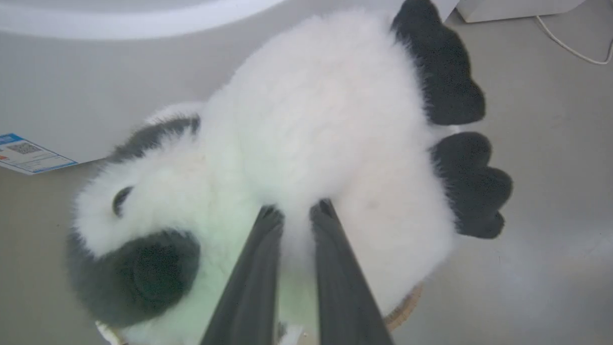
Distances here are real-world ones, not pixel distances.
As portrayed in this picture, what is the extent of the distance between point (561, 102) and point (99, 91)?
870mm

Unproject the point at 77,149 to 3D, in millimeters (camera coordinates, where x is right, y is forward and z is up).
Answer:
(-321, 326, 32)

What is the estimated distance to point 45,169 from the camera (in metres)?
0.347

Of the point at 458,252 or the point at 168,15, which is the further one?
the point at 458,252

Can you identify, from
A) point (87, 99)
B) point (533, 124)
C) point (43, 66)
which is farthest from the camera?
point (533, 124)

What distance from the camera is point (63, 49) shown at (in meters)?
0.190

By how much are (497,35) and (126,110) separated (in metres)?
0.811

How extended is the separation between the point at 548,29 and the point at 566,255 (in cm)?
59.8

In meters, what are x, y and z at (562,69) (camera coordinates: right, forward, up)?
(0.642, 0.582, 0.257)

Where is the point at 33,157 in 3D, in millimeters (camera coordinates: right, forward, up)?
(-375, 311, 21)

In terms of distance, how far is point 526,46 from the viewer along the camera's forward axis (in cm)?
59.4

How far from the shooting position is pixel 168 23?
0.673 ft

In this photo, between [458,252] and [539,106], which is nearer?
[458,252]

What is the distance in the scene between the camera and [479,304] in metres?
0.394

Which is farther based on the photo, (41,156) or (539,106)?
(539,106)

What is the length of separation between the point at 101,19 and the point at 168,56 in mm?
56

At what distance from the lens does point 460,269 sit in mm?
407

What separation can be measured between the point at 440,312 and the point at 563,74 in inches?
25.94

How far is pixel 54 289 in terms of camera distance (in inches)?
13.35

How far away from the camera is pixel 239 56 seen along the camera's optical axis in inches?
10.08

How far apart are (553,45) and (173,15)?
889 millimetres

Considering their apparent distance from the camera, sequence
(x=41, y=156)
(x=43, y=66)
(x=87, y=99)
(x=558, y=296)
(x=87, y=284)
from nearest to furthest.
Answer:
(x=87, y=284) → (x=43, y=66) → (x=87, y=99) → (x=41, y=156) → (x=558, y=296)

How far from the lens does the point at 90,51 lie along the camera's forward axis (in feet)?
0.656
